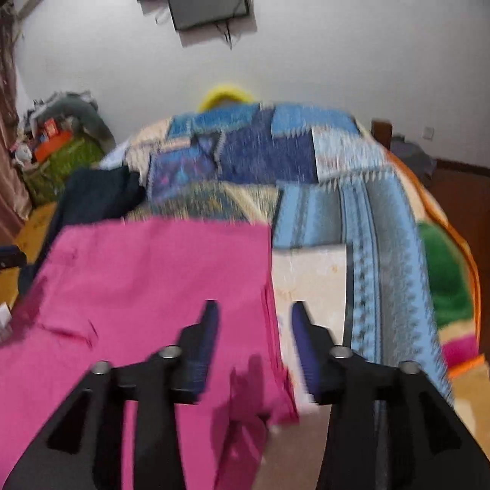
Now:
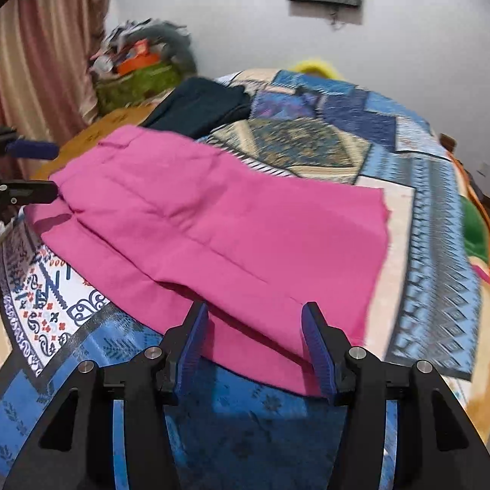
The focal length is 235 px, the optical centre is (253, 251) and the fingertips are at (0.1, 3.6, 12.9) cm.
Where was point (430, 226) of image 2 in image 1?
[378, 304]
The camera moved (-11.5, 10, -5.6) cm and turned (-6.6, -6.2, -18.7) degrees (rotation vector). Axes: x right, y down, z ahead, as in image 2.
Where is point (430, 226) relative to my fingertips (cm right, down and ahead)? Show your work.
Match in image 1: (378, 304)
Lens distortion: too large to triangulate
Depth by eye ≈ 24.2 cm
Right of the camera ≈ 23.2 cm
Down from the camera ≈ -3.3 cm
From the fingertips = (right, down, depth) − fingertips = (23.2, -3.3, 24.2) − (0.1, 3.6, 12.9) = (23.1, -6.9, 11.3) cm
Is that point where the fingertips would close? no
